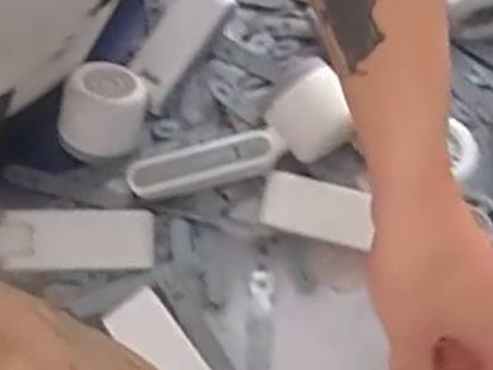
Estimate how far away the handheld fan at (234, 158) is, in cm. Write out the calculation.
Edge pixels: (135, 195), (338, 78)
Real size ≈ 16.4 cm
Apparent size = √((338 − 135)² + (195 − 78)²) = 234 px
Focal length ≈ 890 px
Depth = focal length × real size ÷ apparent size = 890 × 16.4 ÷ 234 = 62.4 cm
